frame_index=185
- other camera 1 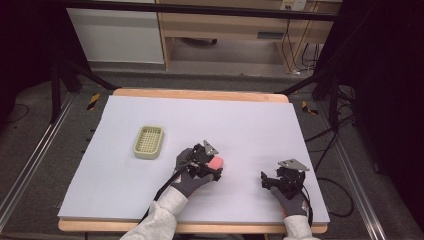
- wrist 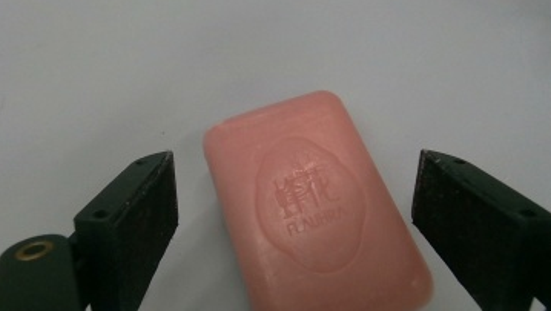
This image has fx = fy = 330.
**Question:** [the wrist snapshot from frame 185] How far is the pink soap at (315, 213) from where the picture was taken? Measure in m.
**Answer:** 0.104 m.

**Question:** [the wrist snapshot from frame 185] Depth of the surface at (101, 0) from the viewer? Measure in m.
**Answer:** 0.176 m.

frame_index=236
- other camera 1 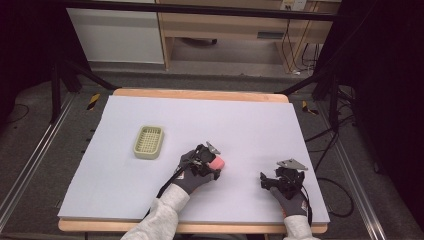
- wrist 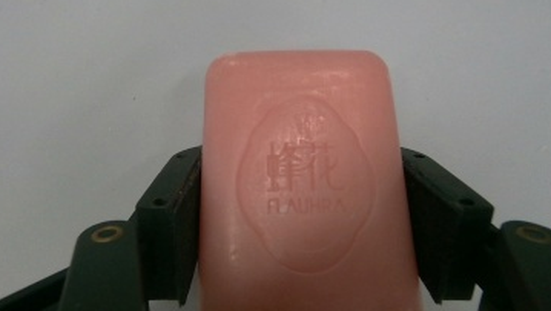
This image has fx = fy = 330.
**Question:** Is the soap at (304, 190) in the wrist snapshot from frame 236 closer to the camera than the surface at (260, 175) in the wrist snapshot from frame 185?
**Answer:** Yep.

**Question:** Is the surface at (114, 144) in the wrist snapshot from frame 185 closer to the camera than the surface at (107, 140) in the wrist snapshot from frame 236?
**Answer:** Nope.

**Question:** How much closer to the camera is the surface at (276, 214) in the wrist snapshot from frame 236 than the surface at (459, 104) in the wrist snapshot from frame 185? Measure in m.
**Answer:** 0.073 m.

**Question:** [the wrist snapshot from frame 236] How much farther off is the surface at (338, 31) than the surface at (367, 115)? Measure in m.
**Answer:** 0.042 m.

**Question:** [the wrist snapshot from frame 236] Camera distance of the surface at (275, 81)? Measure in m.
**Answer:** 0.085 m.

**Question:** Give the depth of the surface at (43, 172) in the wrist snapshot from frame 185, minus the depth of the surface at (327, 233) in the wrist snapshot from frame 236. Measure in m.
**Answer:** 0.060 m.

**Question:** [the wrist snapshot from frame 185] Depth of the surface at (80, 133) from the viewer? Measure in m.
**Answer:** 0.144 m.

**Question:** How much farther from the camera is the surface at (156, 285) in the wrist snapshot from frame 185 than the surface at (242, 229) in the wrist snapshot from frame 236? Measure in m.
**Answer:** 0.043 m.

